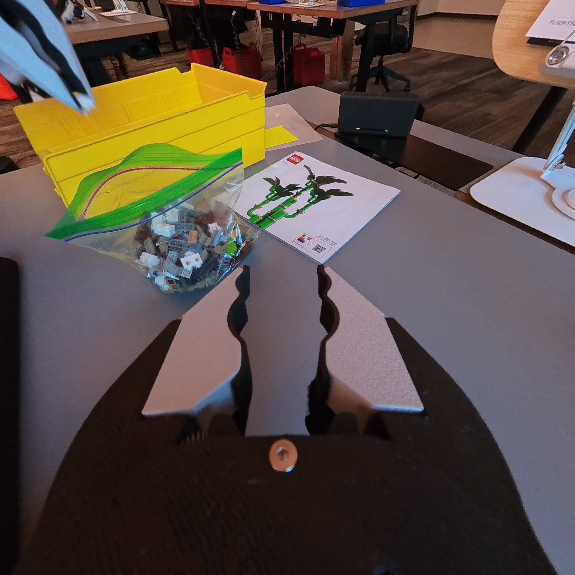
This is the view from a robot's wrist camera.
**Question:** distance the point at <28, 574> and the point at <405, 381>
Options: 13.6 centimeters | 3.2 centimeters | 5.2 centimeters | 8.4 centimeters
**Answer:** 8.4 centimeters

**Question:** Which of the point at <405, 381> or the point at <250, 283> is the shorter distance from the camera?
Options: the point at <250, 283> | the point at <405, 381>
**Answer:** the point at <405, 381>

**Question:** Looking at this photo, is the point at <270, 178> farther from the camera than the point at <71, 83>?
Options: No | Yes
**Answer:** Yes

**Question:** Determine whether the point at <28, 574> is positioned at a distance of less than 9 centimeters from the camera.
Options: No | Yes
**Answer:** Yes

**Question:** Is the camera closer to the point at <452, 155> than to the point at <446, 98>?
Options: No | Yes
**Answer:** Yes

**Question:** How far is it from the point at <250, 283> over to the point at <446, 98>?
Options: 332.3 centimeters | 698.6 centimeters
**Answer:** 332.3 centimeters

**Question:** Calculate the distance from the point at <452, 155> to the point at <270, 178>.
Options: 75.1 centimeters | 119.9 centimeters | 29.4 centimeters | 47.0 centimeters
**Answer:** 29.4 centimeters

